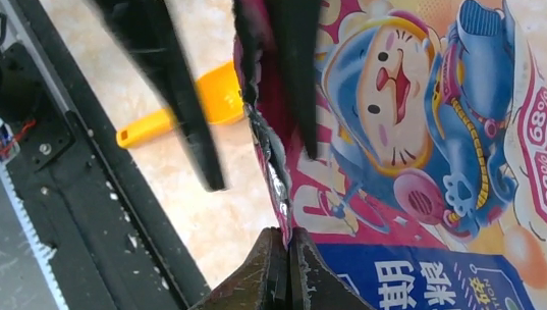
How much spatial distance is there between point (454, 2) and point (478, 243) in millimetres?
131

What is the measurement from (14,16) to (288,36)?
2.259ft

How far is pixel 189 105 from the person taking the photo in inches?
5.26

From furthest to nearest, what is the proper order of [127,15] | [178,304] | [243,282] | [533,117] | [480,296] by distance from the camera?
[178,304] → [533,117] → [480,296] → [127,15] → [243,282]

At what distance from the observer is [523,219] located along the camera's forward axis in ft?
0.83

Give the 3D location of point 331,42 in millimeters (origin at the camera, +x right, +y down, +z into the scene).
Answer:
(26, -50, 197)

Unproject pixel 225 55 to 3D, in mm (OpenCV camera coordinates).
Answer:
(-55, -116, 528)

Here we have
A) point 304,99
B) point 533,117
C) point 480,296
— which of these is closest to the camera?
point 304,99

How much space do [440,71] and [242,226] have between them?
11.26 inches

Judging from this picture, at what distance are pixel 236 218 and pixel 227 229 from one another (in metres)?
0.01

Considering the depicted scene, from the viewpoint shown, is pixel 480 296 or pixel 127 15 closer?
pixel 127 15

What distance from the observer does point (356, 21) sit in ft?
0.67

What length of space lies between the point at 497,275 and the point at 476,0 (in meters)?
0.15

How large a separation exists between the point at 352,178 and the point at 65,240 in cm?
45.2

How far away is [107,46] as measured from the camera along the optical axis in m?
0.60

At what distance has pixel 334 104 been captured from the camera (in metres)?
0.20

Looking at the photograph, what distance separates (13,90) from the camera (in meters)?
0.56

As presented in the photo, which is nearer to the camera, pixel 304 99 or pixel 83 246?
pixel 304 99

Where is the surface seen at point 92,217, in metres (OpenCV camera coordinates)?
(-0.213, 0.075, 0.529)

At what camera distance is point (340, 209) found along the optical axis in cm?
17.4

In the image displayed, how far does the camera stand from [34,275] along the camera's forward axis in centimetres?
53.2

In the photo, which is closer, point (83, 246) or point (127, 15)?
point (127, 15)

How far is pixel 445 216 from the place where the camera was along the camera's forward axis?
0.22 metres
